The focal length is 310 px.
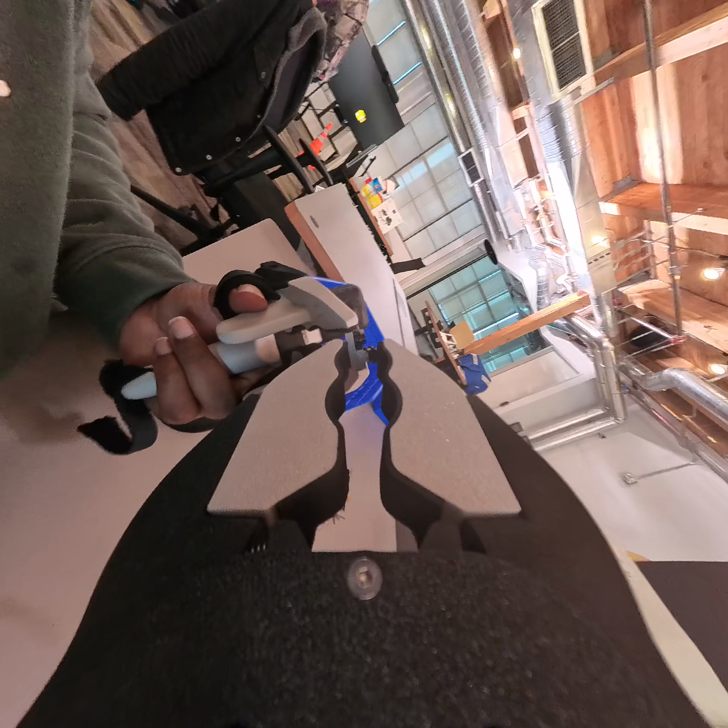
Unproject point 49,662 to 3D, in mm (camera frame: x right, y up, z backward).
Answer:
(-165, -157, -161)

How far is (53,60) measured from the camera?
5.43 inches

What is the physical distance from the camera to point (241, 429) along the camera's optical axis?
0.270 ft

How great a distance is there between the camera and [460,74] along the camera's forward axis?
4752mm

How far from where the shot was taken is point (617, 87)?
313.1 cm

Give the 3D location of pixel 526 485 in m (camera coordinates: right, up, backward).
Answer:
(0.036, -0.027, -0.068)

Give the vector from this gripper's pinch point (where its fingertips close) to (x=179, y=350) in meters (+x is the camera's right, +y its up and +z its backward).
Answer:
(-0.104, -0.001, -0.027)

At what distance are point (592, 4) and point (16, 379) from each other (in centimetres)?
469.2

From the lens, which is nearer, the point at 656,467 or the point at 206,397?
the point at 206,397

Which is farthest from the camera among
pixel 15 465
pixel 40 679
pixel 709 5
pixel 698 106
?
pixel 698 106

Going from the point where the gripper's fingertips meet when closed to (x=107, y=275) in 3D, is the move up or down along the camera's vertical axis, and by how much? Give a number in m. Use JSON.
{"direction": "up", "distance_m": 0.048}

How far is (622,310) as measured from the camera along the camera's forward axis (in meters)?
4.039

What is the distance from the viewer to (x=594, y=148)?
11.332 feet

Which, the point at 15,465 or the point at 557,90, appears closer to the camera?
the point at 15,465

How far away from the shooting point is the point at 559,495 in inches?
2.60

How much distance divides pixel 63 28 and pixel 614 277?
15.878 ft

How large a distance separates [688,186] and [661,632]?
425.1cm

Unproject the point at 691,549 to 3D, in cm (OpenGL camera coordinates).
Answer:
(358.6, -202.6, -334.1)

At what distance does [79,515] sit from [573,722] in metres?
0.268

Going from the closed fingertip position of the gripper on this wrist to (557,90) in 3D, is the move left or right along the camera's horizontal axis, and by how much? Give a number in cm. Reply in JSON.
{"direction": "right", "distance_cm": 168.0}

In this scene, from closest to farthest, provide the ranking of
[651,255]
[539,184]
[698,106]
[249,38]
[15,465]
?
[15,465] < [249,38] < [698,106] < [651,255] < [539,184]

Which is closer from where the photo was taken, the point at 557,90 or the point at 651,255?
the point at 557,90

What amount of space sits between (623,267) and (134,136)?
5123 millimetres

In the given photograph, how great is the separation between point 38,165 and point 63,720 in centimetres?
21.4

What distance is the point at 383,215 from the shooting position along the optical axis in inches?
115.80

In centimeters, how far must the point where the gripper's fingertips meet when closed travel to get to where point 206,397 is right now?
9.9

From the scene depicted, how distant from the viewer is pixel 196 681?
0.040 m
